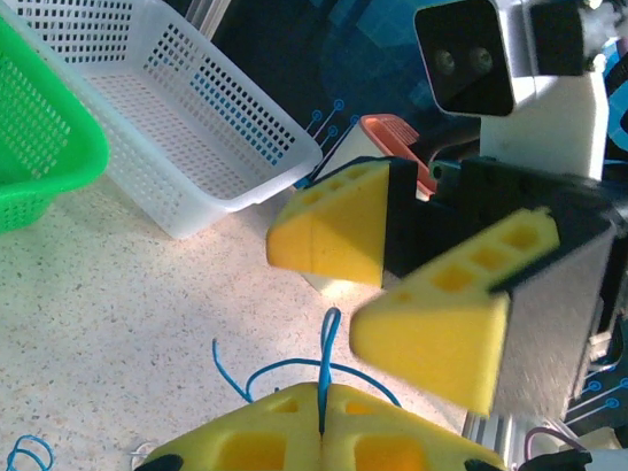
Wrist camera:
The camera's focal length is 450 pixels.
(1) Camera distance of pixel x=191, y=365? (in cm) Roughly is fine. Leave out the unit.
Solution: 41
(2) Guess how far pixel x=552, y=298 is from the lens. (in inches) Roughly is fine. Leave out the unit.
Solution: 4
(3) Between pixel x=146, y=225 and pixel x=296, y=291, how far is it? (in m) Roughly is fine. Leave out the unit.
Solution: 0.20
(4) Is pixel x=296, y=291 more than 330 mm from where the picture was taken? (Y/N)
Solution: Y.
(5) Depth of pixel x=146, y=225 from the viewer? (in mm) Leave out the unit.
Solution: 494
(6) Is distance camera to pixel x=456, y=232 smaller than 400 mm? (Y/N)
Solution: Y.
